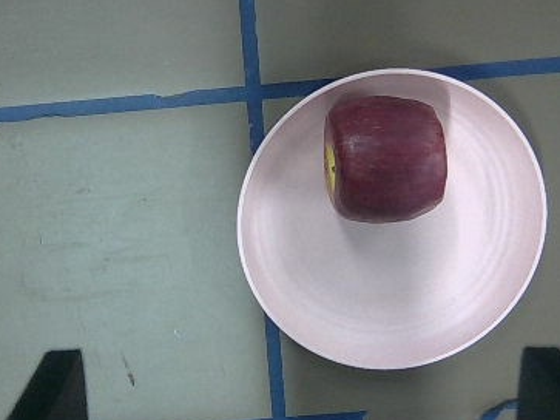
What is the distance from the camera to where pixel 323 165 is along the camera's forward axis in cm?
47.1

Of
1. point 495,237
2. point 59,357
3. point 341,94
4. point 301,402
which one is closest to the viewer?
point 59,357

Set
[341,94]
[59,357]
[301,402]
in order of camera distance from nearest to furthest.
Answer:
[59,357], [341,94], [301,402]

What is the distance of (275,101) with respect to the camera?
465mm

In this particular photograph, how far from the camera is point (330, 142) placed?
416 millimetres

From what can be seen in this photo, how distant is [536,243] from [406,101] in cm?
13.2

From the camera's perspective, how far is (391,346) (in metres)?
0.499

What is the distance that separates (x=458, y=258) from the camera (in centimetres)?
49.3

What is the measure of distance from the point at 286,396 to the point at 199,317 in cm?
8.5

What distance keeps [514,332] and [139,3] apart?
33.8 centimetres

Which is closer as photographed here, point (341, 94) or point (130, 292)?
point (341, 94)

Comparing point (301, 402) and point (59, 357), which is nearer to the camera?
point (59, 357)

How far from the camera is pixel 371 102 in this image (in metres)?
0.419

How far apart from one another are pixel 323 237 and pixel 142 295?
0.130 metres

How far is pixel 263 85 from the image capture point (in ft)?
1.518

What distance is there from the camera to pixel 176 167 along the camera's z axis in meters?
0.473

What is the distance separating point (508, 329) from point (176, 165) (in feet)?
0.844

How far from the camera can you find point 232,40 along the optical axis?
45.4cm

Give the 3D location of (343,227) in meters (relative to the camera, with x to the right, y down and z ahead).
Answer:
(0.042, 0.012, 0.485)

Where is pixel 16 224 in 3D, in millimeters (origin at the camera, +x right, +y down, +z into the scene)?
(-176, 10, 476)

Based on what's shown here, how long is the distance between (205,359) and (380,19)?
0.258m

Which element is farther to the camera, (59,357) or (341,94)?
(341,94)

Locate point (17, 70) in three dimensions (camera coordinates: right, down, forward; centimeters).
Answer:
(-16.7, -8.9, 45.1)
